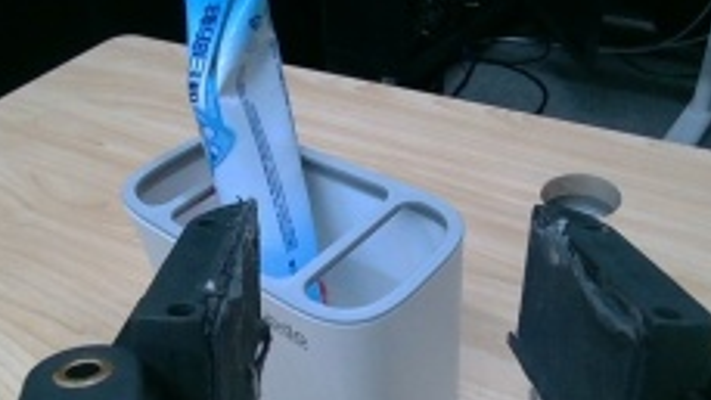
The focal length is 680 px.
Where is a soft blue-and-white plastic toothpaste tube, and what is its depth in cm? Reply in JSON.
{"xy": [234, 66], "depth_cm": 26.2}
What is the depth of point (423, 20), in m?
1.785
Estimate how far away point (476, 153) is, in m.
0.489
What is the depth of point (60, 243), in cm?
46.9
